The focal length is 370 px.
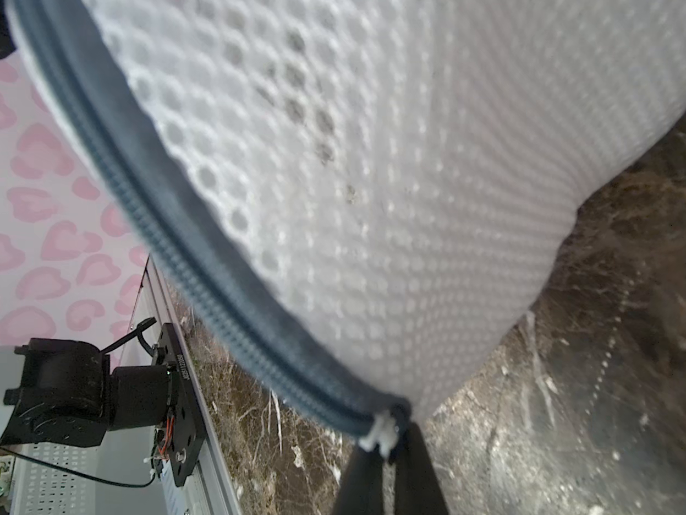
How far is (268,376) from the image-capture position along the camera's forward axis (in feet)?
0.22

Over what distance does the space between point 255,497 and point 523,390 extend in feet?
0.82

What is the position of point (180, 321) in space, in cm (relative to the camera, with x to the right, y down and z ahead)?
(-21.5, 7.8, 52.9)

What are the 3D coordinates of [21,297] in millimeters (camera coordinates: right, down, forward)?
(-511, 57, 658)

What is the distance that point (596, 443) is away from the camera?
0.13 metres

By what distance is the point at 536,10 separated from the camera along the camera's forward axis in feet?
0.21

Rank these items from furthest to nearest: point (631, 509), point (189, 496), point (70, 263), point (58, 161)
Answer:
point (70, 263)
point (58, 161)
point (189, 496)
point (631, 509)

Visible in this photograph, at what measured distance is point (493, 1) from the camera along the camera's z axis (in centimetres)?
5.8

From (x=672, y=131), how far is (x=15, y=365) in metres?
0.50

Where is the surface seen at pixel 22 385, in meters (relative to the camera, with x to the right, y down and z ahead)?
(-0.280, 0.104, 0.367)

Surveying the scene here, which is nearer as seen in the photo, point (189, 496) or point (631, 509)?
point (631, 509)

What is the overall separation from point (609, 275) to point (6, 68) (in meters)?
0.73

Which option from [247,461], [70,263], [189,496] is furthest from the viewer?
[70,263]

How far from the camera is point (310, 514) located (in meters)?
0.26

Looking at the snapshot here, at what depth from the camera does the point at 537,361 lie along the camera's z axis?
0.15 meters

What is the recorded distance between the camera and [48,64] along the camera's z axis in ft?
0.19

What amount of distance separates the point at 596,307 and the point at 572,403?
1.40 inches

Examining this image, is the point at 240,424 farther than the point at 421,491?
Yes

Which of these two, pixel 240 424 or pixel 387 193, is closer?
pixel 387 193

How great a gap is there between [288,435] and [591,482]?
21.0 cm

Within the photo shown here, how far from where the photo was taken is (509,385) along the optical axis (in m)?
0.16

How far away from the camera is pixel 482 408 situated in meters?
0.17

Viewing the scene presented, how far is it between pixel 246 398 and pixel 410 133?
1.096ft
